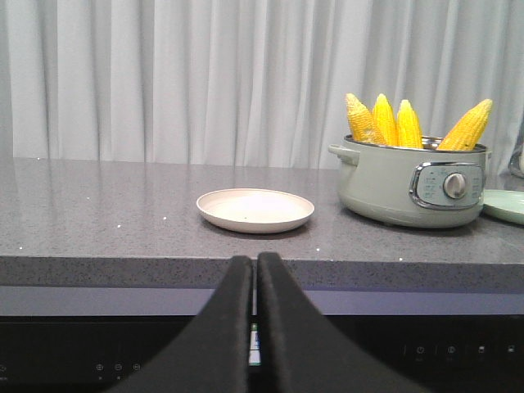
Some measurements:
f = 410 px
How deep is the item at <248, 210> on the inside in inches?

0.8

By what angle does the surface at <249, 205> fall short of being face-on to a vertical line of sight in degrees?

8

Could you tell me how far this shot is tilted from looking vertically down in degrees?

74

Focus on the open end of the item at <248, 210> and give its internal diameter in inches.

7.2

